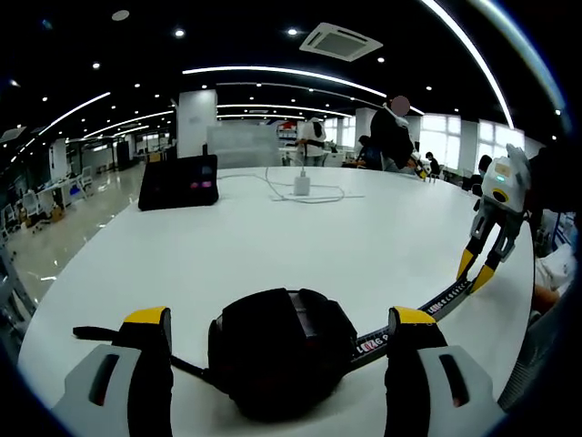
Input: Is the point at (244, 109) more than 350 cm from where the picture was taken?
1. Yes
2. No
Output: 1
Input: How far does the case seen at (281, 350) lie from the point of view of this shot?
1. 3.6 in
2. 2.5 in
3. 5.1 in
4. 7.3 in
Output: 2
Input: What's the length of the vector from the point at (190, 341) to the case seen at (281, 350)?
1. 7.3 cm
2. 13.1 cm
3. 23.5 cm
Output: 2
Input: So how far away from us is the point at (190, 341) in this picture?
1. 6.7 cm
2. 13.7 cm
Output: 2
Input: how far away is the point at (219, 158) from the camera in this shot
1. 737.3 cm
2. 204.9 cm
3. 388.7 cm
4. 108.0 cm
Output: 4
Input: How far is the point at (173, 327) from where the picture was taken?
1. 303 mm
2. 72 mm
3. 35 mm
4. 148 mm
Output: 4
